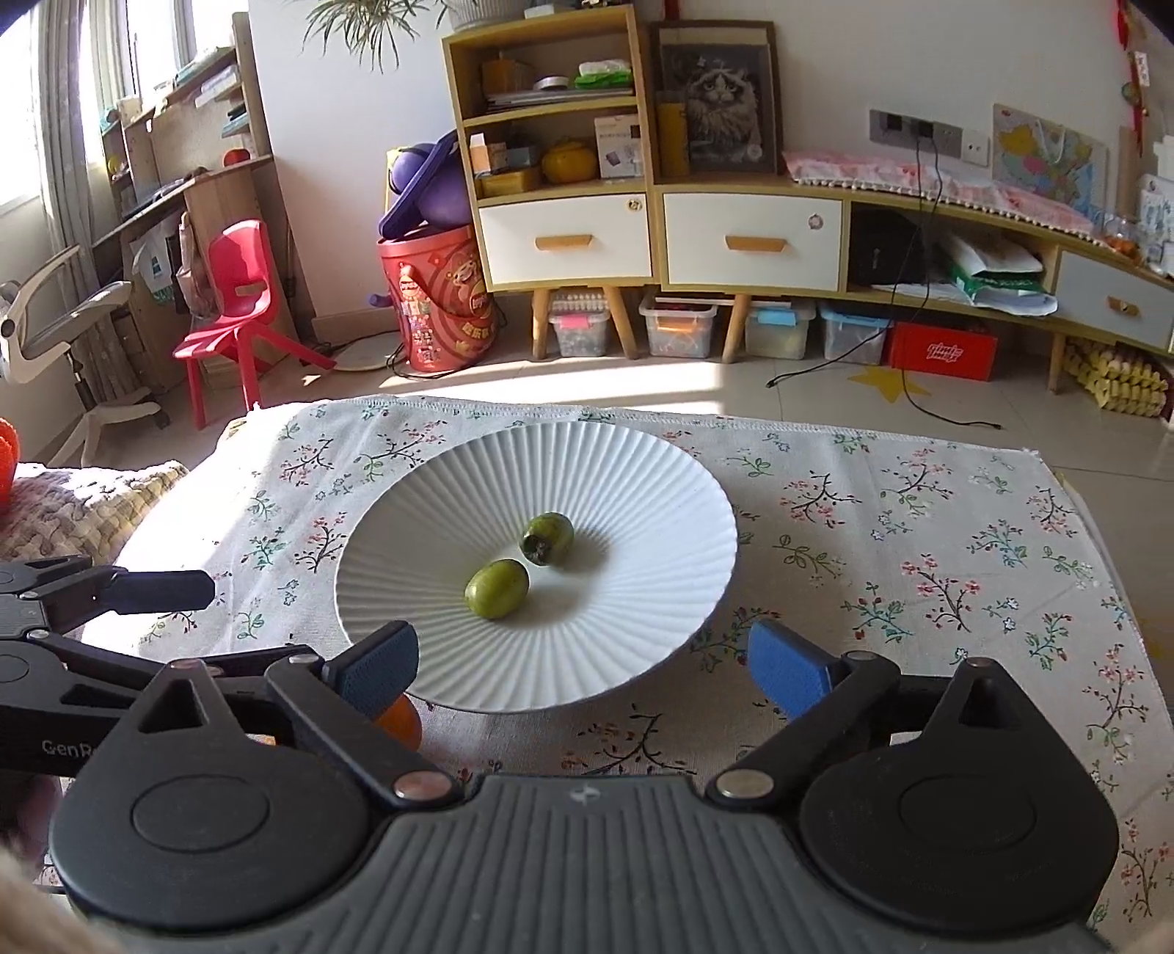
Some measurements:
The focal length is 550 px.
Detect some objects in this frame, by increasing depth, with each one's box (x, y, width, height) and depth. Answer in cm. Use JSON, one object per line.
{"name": "orange fruit", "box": [376, 695, 46, 56], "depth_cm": 18.8}
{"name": "green olive fruit", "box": [464, 559, 65, 60], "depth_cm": 27.1}
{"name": "white fluted plate", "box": [335, 421, 402, 292], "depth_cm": 28.3}
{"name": "green olive fruit", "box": [519, 512, 56, 55], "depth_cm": 29.9}
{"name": "framed cat picture", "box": [651, 21, 131, 154], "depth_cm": 91.8}
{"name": "wooden shelf cabinet", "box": [445, 6, 729, 355], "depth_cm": 95.9}
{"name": "red box", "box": [889, 322, 108, 59], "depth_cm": 101.7}
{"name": "clear plastic storage bin", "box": [819, 302, 73, 63], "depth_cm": 108.8}
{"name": "clear plastic storage bin", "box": [745, 301, 70, 59], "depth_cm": 112.4}
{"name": "red bucket", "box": [378, 227, 118, 146], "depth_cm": 116.8}
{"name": "clear plastic storage bin", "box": [640, 290, 78, 69], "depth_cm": 116.9}
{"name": "red plastic chair", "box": [173, 220, 162, 209], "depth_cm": 119.7}
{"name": "clear plastic storage bin", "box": [549, 291, 62, 66], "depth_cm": 120.5}

